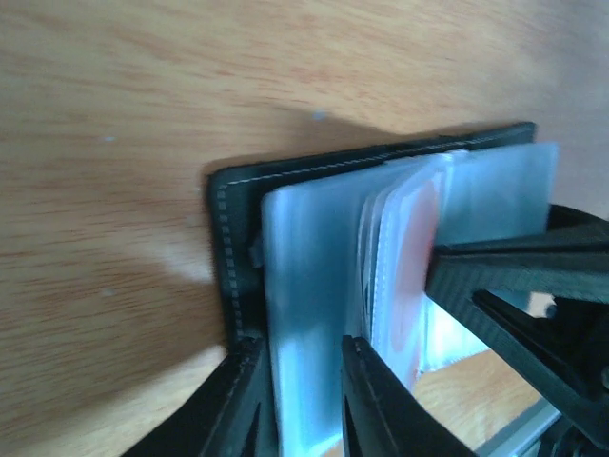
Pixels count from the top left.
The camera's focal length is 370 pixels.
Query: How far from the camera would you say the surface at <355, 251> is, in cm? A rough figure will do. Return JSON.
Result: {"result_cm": 11}
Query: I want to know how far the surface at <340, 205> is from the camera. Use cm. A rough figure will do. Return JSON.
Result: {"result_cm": 10}
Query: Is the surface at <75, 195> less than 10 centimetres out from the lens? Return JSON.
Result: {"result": true}
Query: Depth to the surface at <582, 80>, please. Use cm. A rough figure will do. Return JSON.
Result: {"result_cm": 19}
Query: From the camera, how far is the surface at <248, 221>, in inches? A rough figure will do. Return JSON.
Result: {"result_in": 4}
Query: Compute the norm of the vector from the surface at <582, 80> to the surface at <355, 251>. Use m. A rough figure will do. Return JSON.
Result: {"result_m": 0.18}
